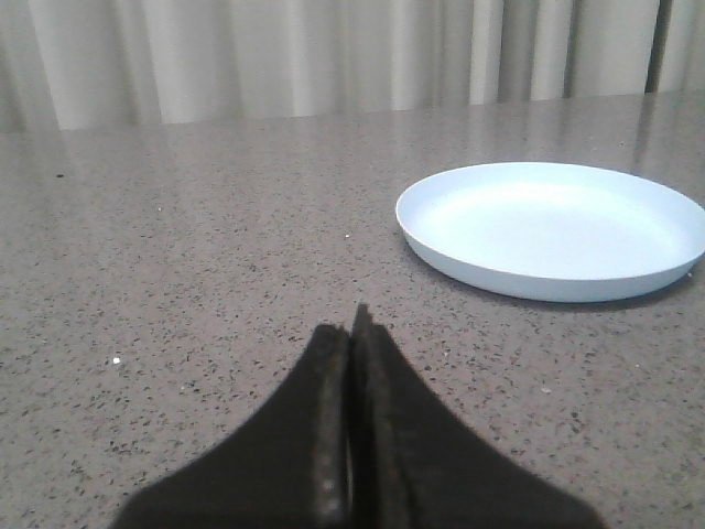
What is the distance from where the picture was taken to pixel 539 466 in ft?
0.611

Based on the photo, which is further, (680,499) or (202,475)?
(680,499)

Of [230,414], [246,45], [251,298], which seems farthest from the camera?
[246,45]

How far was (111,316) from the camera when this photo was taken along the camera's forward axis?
0.937 ft

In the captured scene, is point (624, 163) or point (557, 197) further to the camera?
point (624, 163)

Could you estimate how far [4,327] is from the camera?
0.926 ft

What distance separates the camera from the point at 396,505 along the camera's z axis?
6.6 cm

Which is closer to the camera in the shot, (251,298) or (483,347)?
(483,347)

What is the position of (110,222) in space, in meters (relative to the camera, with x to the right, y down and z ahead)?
(-0.183, -0.014, 0.409)

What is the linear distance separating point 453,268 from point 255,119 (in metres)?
0.503

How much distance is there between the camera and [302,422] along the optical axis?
77 mm

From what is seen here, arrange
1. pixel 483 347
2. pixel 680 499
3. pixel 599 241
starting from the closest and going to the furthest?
pixel 680 499 < pixel 483 347 < pixel 599 241

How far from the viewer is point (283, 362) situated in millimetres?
244

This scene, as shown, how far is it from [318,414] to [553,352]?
0.620 ft

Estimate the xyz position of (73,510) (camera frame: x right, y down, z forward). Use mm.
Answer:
(-92, 89, 179)

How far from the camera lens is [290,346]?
254 mm

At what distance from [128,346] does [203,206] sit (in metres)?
0.185

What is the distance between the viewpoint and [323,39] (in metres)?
0.697

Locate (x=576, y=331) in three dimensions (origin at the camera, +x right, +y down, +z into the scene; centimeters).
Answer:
(10.5, 4.3, 25.6)

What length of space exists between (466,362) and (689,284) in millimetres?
141

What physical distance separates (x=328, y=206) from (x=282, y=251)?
81mm

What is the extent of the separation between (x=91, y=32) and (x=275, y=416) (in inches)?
28.61

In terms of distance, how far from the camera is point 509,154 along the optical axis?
0.521 m
